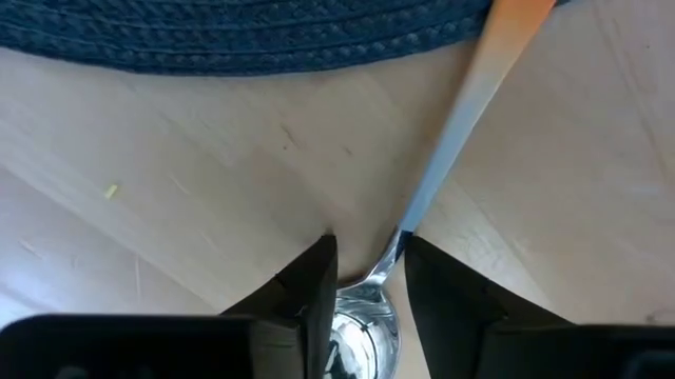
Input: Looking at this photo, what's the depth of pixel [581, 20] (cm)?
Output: 7.8 centimetres
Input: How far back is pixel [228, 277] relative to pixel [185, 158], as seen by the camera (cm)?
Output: 2.3 centimetres
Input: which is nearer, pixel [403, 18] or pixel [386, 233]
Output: pixel [403, 18]
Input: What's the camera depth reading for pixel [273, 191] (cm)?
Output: 9.9 centimetres
